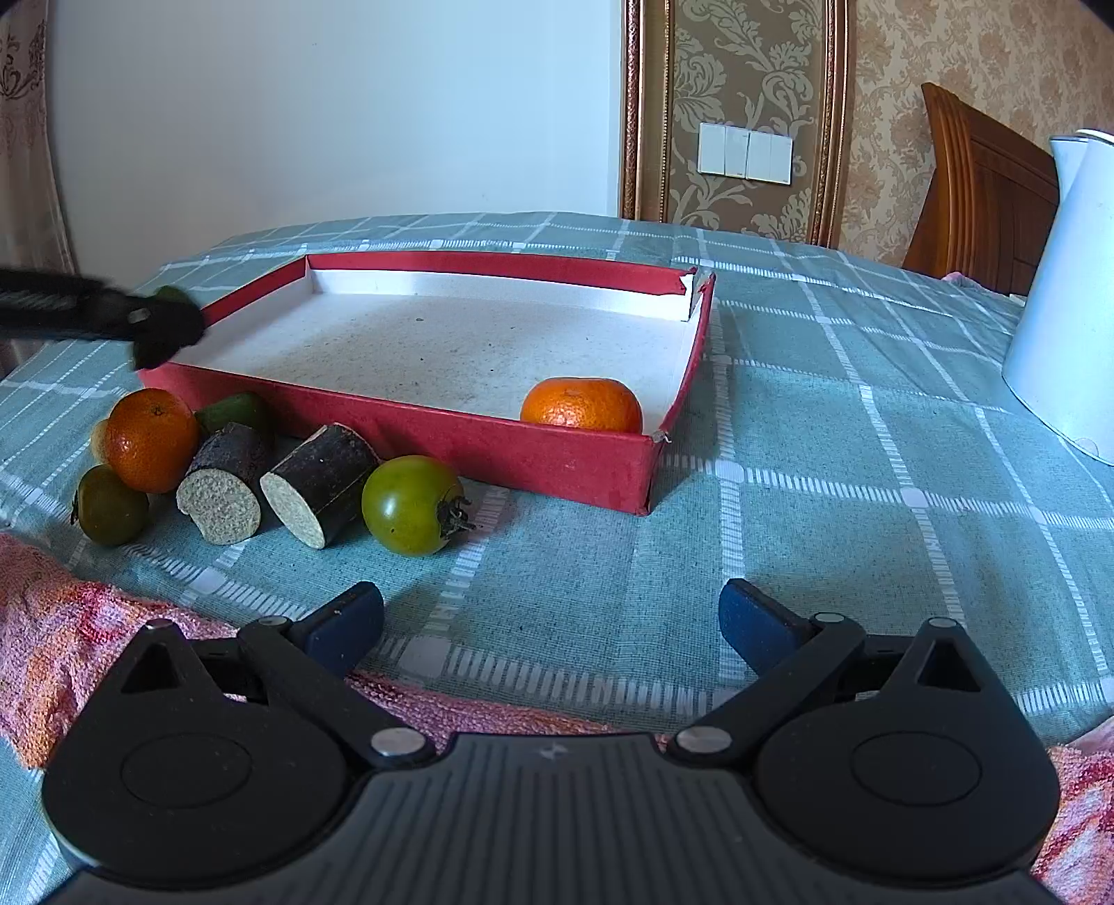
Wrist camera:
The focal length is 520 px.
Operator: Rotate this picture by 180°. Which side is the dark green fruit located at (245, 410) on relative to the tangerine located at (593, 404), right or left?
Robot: Right
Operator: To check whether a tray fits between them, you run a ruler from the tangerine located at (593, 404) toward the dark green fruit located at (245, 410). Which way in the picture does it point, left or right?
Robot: Left
